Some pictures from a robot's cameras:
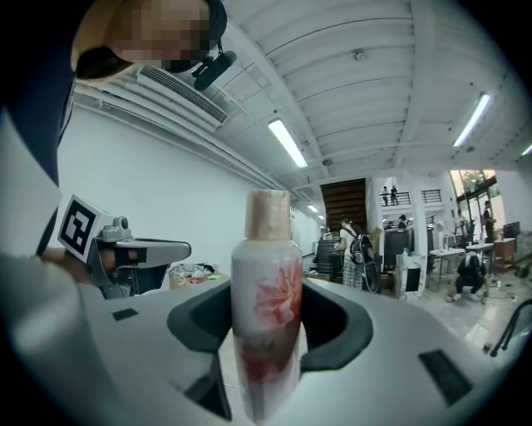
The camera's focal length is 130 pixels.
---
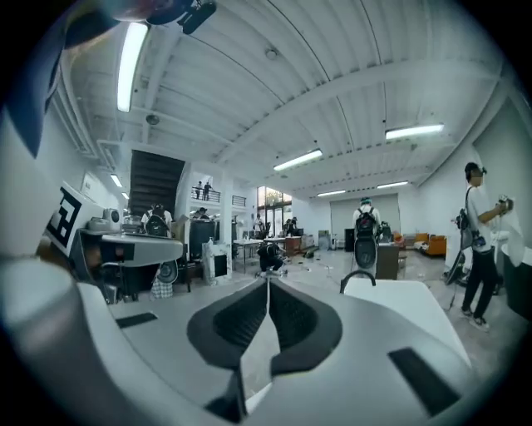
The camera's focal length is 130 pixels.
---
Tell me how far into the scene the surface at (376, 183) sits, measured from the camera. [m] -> about 3.49 meters
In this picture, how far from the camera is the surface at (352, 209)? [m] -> about 4.45 meters
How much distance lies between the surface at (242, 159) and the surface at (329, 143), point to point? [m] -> about 2.17 meters
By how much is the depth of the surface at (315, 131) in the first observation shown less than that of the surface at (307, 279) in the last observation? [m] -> 0.72 meters
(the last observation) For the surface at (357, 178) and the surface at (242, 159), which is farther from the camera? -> the surface at (357, 178)
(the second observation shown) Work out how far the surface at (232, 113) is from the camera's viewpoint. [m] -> about 1.66 meters
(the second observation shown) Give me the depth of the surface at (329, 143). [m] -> about 2.38 meters
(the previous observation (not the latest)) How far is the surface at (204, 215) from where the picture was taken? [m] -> about 2.01 meters
